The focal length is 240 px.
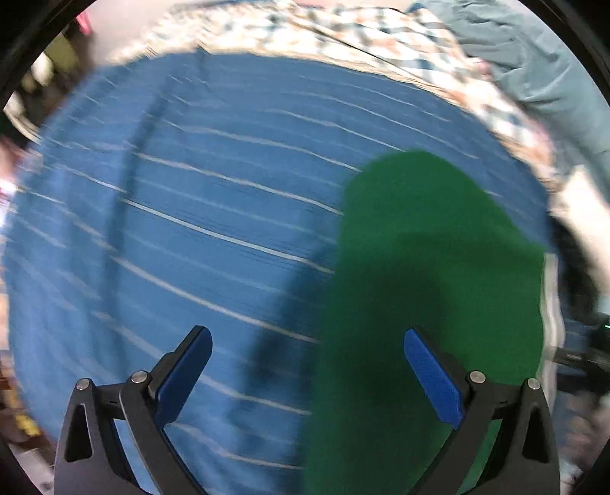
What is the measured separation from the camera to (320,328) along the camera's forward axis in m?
0.189

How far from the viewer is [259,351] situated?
0.178 metres

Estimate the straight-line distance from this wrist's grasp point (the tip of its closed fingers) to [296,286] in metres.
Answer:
0.069

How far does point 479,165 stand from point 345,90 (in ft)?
0.796

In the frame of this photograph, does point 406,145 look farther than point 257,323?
Yes

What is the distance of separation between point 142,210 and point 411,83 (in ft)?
1.604

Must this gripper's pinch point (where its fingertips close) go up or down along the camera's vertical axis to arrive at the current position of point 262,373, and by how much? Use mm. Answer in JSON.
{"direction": "down", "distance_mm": 61}

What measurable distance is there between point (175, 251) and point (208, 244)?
0.110 feet

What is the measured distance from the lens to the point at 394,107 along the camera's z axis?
292mm

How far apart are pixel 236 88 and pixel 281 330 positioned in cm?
34.0

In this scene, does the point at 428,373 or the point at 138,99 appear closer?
the point at 428,373

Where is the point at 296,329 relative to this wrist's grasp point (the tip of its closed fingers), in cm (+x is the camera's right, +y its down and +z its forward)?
(-0.7, 2.6, 5.7)

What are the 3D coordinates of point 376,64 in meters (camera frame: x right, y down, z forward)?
(0.144, -0.391, 0.337)

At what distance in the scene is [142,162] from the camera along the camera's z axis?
0.221 meters

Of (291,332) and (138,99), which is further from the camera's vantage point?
(138,99)

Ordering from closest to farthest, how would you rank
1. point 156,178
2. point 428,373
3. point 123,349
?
point 428,373 → point 123,349 → point 156,178

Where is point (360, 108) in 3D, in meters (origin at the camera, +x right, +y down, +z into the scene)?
(0.078, -0.214, 0.282)

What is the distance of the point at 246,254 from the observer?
202 millimetres

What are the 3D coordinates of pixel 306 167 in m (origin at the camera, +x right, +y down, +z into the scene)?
(0.001, -0.096, 0.237)

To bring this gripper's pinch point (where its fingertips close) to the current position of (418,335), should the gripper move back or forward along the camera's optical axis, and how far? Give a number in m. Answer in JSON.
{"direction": "back", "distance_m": 0.034}

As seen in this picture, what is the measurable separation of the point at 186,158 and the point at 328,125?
0.587 feet

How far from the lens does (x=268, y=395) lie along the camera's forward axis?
0.167m

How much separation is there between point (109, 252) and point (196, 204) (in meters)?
0.112

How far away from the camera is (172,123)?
245mm

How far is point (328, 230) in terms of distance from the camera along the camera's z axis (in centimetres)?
21.6

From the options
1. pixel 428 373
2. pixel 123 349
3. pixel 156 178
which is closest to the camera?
pixel 428 373

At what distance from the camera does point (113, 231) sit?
18.9 cm
